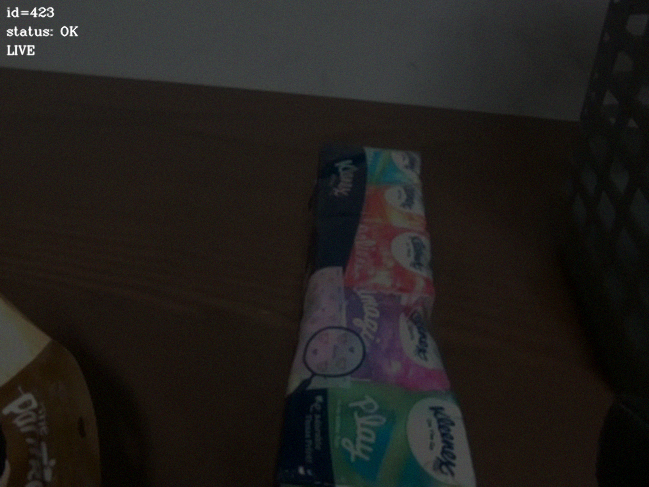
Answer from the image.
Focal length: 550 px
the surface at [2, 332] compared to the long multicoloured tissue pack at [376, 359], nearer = surface at [2, 332]
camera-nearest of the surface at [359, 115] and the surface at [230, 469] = surface at [230, 469]
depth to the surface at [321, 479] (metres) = 0.197
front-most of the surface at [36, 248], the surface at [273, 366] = surface at [273, 366]
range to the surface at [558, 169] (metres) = 0.521
